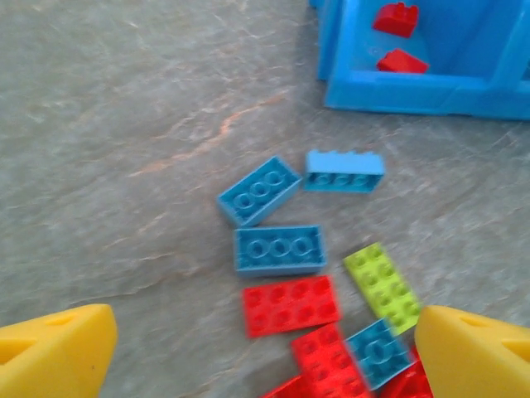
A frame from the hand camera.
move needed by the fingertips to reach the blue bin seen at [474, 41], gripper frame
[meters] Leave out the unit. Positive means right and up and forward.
+0.196, +0.073, +0.274
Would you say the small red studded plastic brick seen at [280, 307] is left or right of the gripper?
right
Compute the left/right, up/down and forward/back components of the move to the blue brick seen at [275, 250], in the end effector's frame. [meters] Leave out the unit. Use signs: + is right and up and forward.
+0.007, -0.067, +0.132
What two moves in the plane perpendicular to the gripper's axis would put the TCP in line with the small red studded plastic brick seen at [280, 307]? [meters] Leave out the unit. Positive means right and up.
+0.010, -0.090
